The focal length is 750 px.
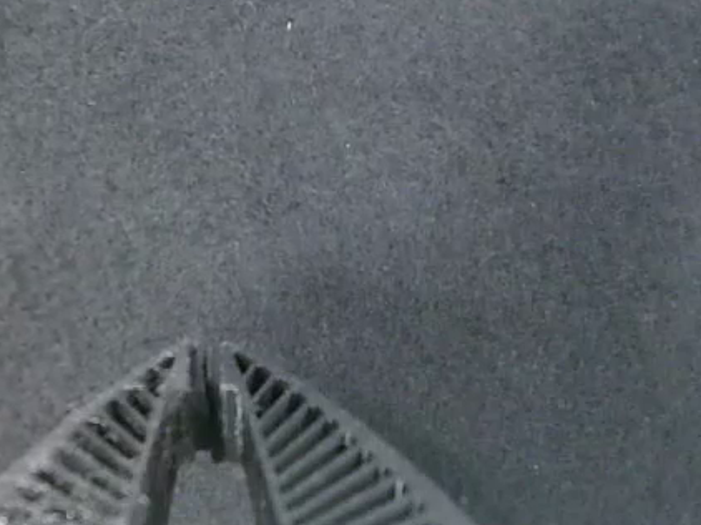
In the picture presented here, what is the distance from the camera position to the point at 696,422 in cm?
16.2

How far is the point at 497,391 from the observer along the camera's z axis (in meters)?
0.160

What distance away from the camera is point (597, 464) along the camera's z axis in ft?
0.519

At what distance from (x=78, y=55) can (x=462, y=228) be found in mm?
95

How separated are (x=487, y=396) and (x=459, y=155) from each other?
0.053 metres

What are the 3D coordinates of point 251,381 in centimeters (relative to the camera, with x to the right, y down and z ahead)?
(-1.6, 1.9, 12.1)

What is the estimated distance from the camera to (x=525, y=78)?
176 mm

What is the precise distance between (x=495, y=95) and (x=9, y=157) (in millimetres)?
110

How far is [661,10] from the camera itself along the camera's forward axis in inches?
7.19

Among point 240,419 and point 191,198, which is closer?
point 240,419

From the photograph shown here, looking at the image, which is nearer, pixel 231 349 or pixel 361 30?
pixel 231 349

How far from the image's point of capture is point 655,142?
0.175m

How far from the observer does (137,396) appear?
0.112 m

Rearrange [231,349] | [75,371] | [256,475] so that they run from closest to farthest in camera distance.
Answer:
[256,475] < [231,349] < [75,371]

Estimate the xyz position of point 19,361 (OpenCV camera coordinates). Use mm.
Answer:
(-69, 21, 152)

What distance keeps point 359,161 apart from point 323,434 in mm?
77

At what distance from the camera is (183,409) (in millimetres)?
113

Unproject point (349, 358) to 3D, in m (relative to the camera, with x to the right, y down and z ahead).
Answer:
(0.000, 0.020, 0.159)

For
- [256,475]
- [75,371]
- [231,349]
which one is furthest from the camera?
[75,371]

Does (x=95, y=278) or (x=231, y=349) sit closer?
(x=231, y=349)

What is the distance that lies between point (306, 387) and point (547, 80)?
101mm

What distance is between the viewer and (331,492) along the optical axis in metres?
0.094

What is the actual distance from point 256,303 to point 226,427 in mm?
44
